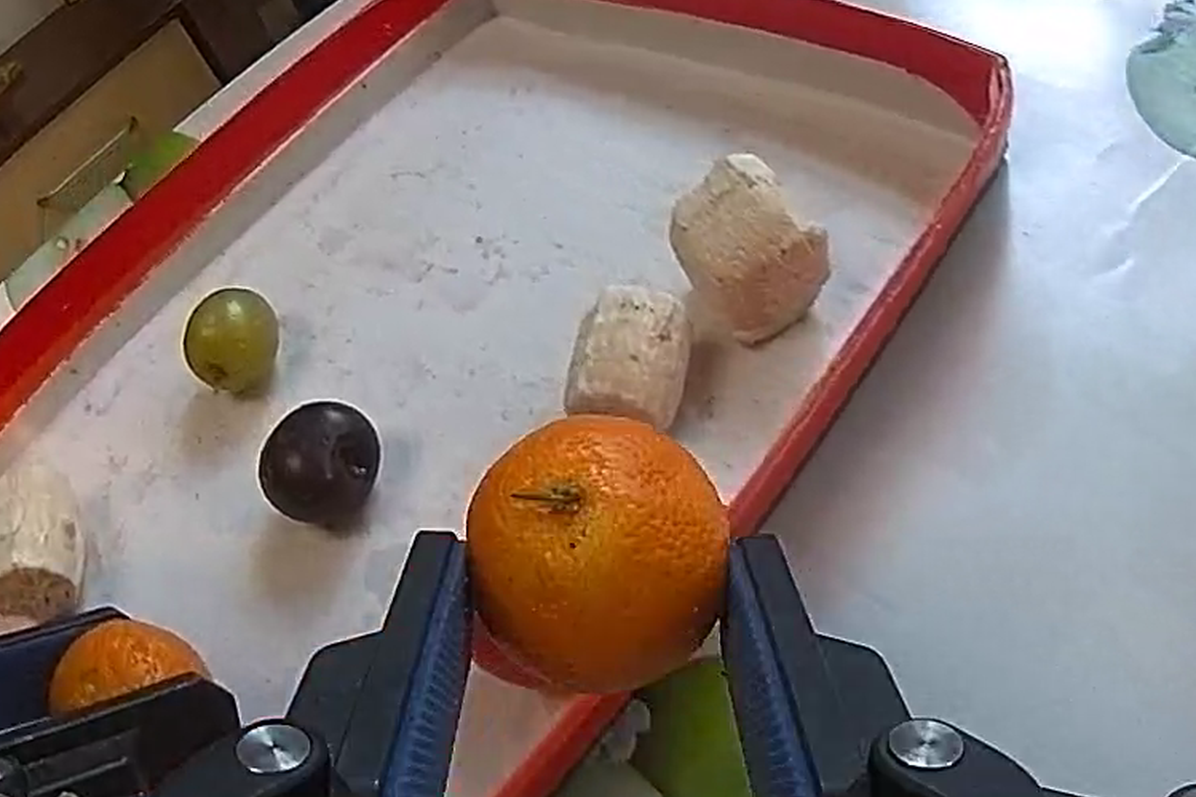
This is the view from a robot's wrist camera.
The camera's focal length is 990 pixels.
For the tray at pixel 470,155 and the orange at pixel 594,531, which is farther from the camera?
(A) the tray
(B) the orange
(A)
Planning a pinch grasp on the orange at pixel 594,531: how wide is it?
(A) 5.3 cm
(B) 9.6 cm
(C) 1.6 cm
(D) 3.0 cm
(D)
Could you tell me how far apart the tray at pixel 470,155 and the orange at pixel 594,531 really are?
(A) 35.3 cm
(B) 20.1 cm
(B)
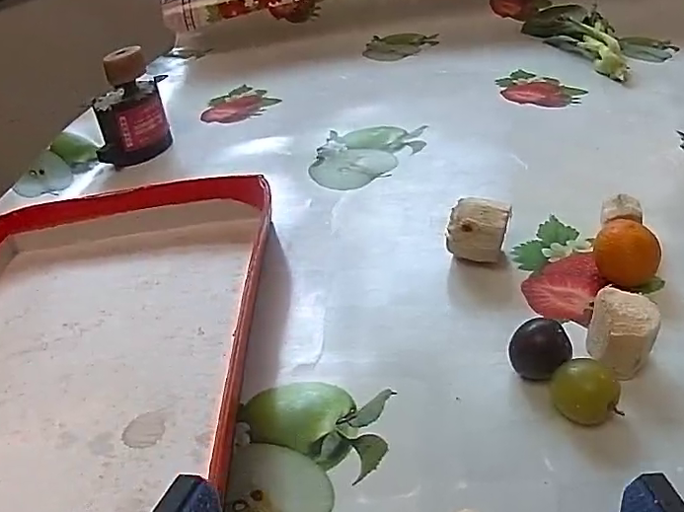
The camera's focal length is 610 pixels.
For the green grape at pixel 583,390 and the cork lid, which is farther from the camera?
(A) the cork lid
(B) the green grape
(A)
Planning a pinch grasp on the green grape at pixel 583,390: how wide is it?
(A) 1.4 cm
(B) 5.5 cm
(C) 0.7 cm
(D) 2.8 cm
(D)
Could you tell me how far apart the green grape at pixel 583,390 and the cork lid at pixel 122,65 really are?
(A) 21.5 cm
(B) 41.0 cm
(B)
